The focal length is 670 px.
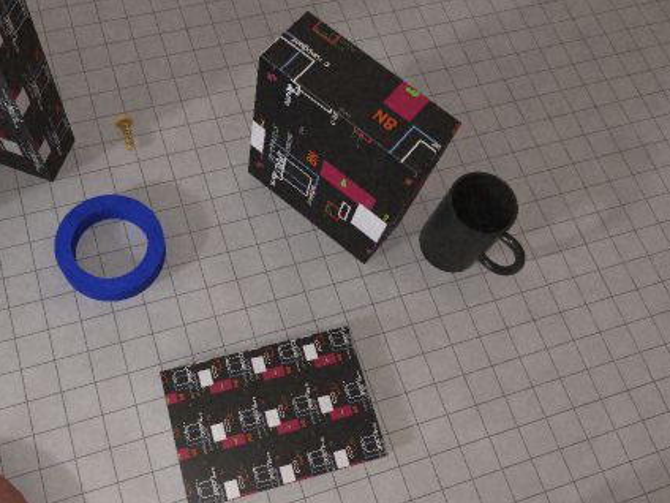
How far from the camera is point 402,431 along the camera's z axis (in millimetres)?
660

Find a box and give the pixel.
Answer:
[342,135]

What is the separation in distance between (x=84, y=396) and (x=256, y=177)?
29.3cm

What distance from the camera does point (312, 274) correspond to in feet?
2.319

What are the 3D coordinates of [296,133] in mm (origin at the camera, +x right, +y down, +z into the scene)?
(-36, -107, 614)

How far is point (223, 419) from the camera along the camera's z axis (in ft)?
2.026

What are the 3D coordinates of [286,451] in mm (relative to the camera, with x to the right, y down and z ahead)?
(-45, 187, 617)

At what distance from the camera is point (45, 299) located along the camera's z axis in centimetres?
64.7

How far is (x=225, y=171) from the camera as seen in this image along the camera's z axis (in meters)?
0.736

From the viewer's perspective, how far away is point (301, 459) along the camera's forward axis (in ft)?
2.022

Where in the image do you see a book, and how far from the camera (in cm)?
[271, 416], 62.7 cm

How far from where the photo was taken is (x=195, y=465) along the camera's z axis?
597mm

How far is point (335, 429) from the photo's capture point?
633 mm
